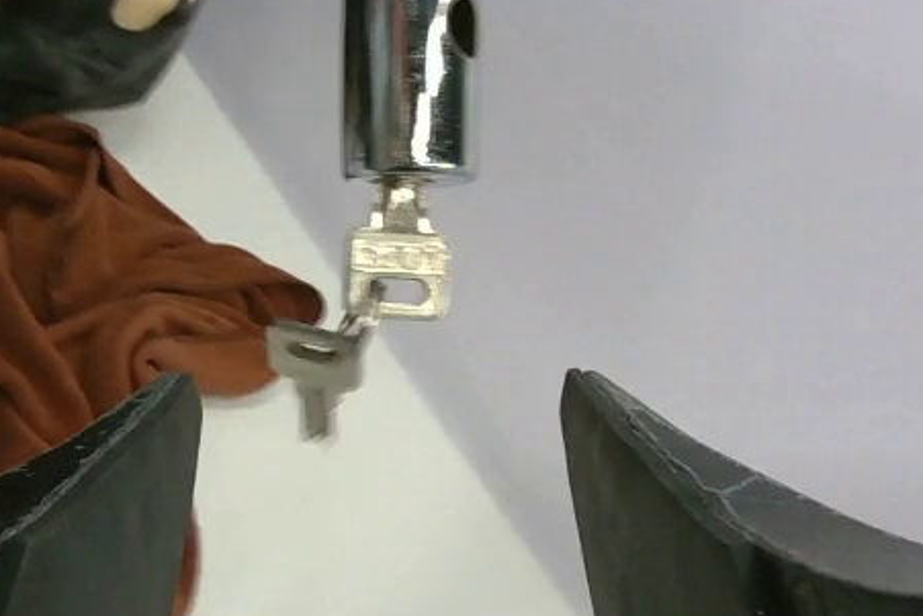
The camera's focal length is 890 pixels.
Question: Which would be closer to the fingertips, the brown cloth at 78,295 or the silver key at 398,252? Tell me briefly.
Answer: Go with the silver key.

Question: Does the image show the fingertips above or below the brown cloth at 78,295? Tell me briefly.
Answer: The fingertips appear below the brown cloth at 78,295 in the image.

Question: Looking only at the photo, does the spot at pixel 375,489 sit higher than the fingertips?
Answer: No.

